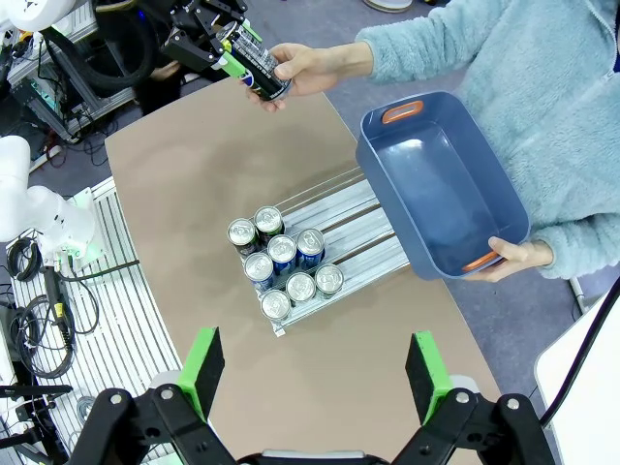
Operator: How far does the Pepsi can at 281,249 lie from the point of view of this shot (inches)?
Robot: 24.1
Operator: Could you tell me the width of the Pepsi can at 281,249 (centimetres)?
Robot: 4.8
